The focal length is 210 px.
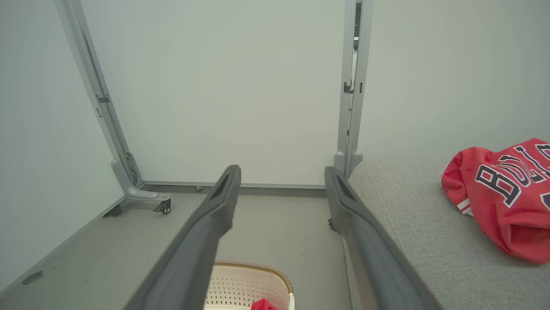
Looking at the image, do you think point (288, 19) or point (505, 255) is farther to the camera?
point (288, 19)

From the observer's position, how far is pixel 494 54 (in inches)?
24.79

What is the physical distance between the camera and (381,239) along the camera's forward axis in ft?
0.224

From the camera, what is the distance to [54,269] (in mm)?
701

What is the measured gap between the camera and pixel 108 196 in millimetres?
860

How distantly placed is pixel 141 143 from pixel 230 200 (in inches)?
41.57

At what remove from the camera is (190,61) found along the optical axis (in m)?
0.784

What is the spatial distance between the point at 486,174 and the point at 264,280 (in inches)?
18.31

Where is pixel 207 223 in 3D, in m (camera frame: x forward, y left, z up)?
(0.077, 0.024, -0.025)

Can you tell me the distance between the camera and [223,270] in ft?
1.678

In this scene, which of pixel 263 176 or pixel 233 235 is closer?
pixel 233 235

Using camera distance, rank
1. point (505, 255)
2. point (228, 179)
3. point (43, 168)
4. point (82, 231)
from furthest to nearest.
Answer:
point (82, 231) → point (43, 168) → point (505, 255) → point (228, 179)

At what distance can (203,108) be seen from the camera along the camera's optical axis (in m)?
0.853

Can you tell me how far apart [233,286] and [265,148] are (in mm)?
512

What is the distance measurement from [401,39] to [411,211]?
58.2 centimetres

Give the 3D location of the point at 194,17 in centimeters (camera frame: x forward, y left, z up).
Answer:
(71.9, 27.4, 47.2)

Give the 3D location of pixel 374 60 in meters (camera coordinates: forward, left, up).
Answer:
(0.697, -0.335, 0.312)

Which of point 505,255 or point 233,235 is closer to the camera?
point 505,255

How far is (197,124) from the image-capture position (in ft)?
2.906

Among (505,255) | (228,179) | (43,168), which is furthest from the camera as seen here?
(43,168)

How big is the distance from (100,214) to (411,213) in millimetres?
1045

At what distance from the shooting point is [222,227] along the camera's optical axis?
86mm

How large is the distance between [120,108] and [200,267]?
1084mm
